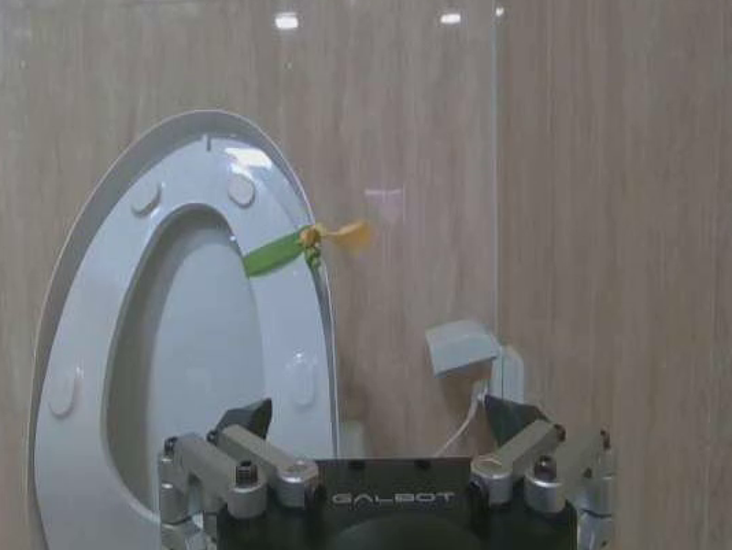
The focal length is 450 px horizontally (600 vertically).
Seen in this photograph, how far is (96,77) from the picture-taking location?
0.84m

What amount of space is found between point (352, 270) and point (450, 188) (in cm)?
22.4

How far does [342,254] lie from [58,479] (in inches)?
20.51

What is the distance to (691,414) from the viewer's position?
13.63 inches

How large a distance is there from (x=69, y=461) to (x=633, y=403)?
62.5 cm

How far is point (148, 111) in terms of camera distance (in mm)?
853

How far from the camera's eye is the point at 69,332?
560 millimetres

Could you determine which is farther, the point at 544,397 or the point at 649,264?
the point at 544,397

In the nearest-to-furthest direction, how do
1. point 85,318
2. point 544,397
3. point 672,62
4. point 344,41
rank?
point 672,62 → point 85,318 → point 544,397 → point 344,41

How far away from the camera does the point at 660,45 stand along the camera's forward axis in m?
0.39

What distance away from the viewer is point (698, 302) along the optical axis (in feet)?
1.11

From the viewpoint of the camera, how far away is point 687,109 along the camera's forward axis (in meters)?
0.35

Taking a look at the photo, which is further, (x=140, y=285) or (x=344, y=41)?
(x=344, y=41)

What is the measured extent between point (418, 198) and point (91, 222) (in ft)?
1.80

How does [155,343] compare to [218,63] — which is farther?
[218,63]

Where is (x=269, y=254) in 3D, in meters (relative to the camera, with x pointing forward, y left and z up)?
(0.558, 0.123, 0.020)

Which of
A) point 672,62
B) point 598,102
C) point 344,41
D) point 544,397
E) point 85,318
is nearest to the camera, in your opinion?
point 672,62

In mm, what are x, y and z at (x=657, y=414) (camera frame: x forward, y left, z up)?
(386, -253, -91)

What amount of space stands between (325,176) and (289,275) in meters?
0.35

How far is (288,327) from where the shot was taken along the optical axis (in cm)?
53.9

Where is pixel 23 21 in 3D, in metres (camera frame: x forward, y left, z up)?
(0.832, 0.652, 0.362)

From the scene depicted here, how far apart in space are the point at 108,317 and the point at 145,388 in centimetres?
8.6

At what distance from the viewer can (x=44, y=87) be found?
2.776 ft
